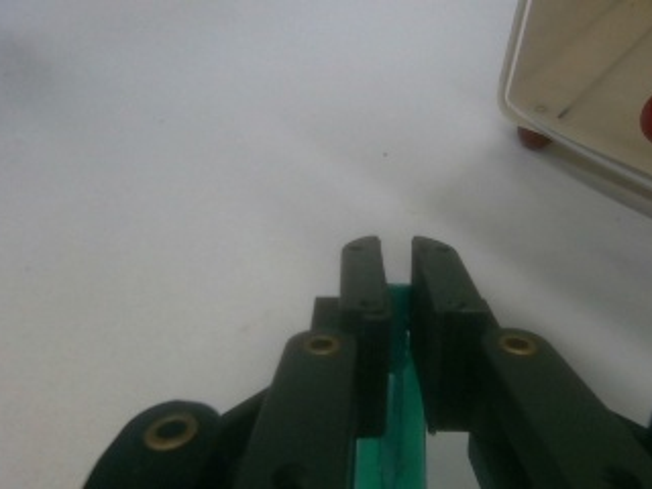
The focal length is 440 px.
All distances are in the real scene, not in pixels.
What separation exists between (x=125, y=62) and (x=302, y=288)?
198mm

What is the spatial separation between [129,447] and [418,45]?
258mm

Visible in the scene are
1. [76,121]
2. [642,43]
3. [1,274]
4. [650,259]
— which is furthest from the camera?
[76,121]

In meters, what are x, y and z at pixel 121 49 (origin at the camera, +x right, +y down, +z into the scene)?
(-0.125, -0.119, 0.279)

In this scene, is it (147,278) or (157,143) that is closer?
(147,278)

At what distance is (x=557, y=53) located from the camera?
0.185m

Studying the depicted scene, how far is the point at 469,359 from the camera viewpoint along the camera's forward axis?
0.072 m

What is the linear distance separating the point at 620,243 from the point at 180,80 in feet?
0.764

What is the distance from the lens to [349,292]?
0.082 meters

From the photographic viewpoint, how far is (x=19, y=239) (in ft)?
0.622

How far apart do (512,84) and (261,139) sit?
0.114m

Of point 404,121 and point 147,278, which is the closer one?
point 147,278

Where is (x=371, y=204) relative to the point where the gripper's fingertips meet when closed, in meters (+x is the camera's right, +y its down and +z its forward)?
(0.003, -0.023, 0.072)

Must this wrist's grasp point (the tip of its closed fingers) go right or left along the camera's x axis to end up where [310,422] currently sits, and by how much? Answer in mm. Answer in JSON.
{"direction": "left", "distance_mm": 18}

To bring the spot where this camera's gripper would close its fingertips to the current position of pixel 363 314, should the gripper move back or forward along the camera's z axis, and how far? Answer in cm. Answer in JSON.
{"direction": "back", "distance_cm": 3.7}

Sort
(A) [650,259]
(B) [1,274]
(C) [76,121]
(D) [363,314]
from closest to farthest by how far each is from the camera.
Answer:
1. (D) [363,314]
2. (A) [650,259]
3. (B) [1,274]
4. (C) [76,121]

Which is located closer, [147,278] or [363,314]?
[363,314]

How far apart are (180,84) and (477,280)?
193 mm

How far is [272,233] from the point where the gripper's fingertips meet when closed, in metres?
0.079

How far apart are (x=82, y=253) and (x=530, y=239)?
176mm

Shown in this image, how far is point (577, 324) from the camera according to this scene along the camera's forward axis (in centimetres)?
14.3

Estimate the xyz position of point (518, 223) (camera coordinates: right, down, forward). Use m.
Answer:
(0.076, -0.008, 0.171)

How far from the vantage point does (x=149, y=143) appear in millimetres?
221

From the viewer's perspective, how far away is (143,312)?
0.534 ft

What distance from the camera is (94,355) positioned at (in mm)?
154

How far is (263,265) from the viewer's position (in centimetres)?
17.0

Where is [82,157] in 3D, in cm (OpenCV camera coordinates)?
(-11.6, -4.1, 21.9)
